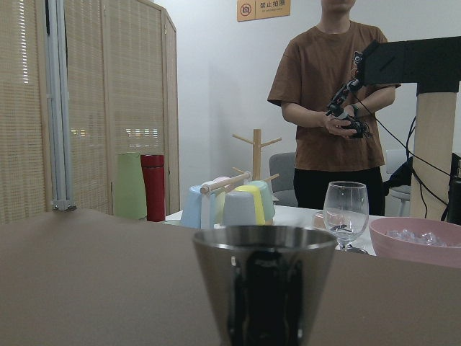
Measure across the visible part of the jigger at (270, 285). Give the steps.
Physical span ≈ 7.6 cm
Opposite edges: (205, 285), (323, 285)
Span in pixels = 323 − 205 = 118 px
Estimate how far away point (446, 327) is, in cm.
31.8
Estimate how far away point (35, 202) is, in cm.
118.3
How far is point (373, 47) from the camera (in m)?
1.01
